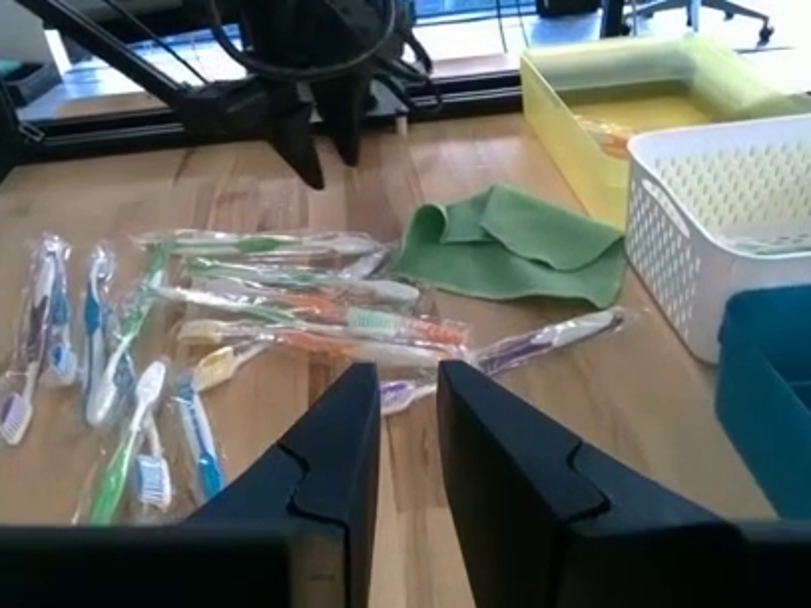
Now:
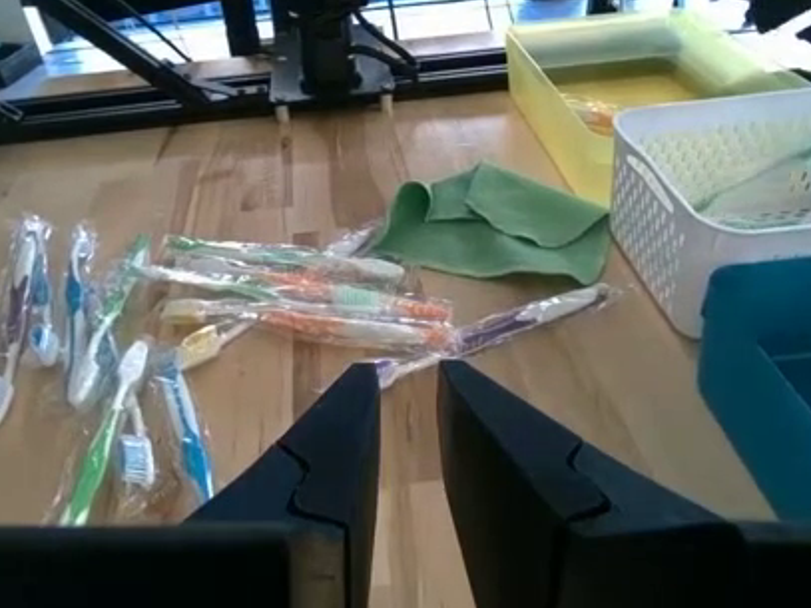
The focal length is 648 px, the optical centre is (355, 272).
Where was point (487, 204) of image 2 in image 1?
[502, 226]
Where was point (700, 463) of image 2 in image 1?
[718, 490]
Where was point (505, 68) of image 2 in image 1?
[519, 90]
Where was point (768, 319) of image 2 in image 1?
[786, 345]
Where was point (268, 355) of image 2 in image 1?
[283, 378]
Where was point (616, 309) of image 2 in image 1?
[632, 334]
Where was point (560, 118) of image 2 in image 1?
[575, 141]
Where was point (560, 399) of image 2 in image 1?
[576, 424]
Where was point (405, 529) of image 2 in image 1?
[421, 554]
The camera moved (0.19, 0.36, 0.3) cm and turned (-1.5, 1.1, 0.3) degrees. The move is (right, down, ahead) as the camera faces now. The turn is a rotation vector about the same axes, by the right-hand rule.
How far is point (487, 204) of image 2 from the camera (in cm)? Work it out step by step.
In image 1: (502, 226)
Lens distortion: small
With the camera's turn undone = (502, 226) rotated by (1.5, -1.1, -0.3) degrees = (489, 208)
Disparity in y = 208 − 204 = 4 px, too small to triangulate
Estimated depth ≈ 48.4 cm
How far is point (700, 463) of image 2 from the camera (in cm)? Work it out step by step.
In image 1: (718, 490)
Lens distortion: small
With the camera's turn undone = (718, 490) rotated by (1.5, -1.1, -0.3) degrees = (700, 467)
Disparity in y = 467 − 463 = 4 px, too small to triangulate
Estimated depth ≈ 31.5 cm
